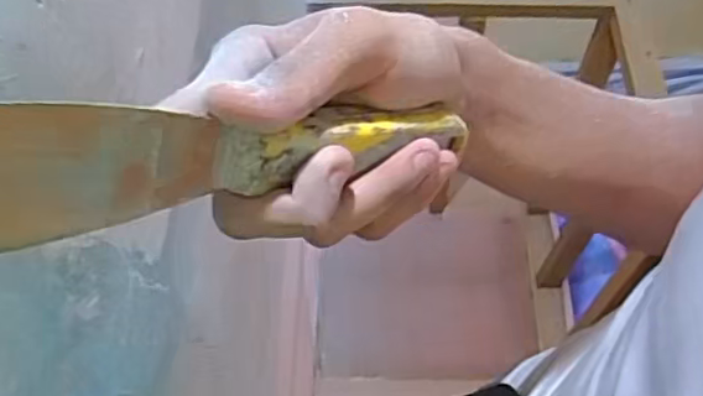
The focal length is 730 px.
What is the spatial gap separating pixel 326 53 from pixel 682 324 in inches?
6.46

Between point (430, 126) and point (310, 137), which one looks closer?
point (310, 137)

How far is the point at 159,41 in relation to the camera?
16.01 inches

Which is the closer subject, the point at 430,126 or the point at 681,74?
the point at 430,126

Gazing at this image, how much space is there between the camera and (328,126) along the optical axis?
0.246 meters

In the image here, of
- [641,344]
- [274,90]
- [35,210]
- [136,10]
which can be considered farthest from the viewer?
[136,10]

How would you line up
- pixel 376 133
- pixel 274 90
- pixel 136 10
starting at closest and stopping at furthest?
pixel 274 90 < pixel 376 133 < pixel 136 10

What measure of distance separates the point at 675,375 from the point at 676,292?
0.109 feet

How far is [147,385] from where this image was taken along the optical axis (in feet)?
1.299

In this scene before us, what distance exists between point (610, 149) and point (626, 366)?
0.358 feet

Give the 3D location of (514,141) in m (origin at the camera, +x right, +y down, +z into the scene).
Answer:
(0.074, -0.026, 0.332)

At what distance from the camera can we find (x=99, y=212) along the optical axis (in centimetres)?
21.7

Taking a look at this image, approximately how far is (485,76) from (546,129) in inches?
1.83

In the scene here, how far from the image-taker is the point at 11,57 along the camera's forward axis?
0.783ft

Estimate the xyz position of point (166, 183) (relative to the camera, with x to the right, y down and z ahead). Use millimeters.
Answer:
(-58, -4, 227)

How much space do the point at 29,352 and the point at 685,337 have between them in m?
0.237

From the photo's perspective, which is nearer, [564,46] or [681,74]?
[564,46]

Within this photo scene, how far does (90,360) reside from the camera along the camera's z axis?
12.39 inches

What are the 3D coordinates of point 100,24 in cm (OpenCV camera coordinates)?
(-10.9, -7.6, 32.0)

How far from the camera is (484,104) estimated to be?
1.031ft

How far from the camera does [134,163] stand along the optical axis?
0.215 metres

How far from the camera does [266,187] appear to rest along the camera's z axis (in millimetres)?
242

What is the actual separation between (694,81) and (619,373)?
102.69 inches
